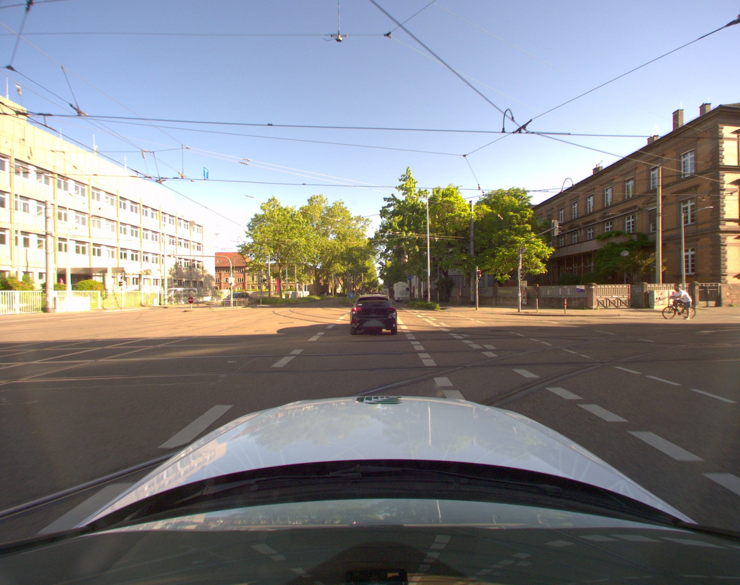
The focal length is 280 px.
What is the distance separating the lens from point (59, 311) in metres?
25.7

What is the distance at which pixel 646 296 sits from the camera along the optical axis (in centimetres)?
2093

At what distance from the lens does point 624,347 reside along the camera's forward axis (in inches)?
284

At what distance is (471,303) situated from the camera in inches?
1062

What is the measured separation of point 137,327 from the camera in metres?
14.0

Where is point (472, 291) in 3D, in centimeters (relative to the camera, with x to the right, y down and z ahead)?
(946, 9, 2681)

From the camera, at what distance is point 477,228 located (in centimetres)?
2725

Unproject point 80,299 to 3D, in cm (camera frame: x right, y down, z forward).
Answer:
(-3009, 88, 2828)

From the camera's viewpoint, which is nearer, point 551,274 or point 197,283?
point 551,274

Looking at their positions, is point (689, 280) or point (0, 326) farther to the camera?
point (689, 280)

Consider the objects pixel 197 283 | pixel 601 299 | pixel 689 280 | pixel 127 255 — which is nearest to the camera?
pixel 601 299

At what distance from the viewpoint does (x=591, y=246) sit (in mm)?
31401

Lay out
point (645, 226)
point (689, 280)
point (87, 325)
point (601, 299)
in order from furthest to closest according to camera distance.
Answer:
point (645, 226) → point (689, 280) → point (601, 299) → point (87, 325)

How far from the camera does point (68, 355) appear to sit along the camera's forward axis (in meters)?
7.61

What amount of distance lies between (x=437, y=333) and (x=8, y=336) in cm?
1808

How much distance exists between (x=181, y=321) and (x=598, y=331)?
69.6 feet

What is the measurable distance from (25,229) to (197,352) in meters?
52.2

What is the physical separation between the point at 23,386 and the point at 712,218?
126 feet

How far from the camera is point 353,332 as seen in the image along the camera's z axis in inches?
369

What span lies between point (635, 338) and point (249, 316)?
1924cm

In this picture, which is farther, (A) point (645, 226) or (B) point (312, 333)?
(A) point (645, 226)

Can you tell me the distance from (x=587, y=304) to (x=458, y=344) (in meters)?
18.8

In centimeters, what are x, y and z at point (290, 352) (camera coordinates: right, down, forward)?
(-222, 160, 727)
